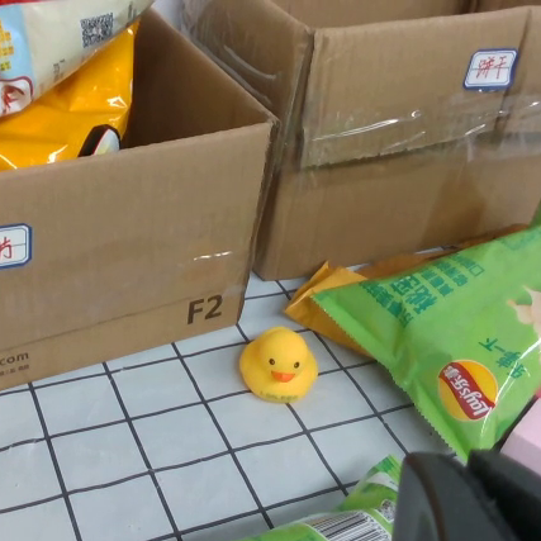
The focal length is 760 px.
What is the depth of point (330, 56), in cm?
43.8
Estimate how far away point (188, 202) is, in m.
0.416
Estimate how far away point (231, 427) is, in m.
0.449
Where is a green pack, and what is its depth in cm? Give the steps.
Location: (469, 330)
Edge pixels: (441, 259), (508, 428)
Apparent size = sqrt((508 - 441)^2 + (428 - 259)^2) = 182 px
Physical size ≈ 10.4 cm
Distance from the camera = focal length * physical size / apparent size = 760 * 10.4 / 182 = 43.4 cm
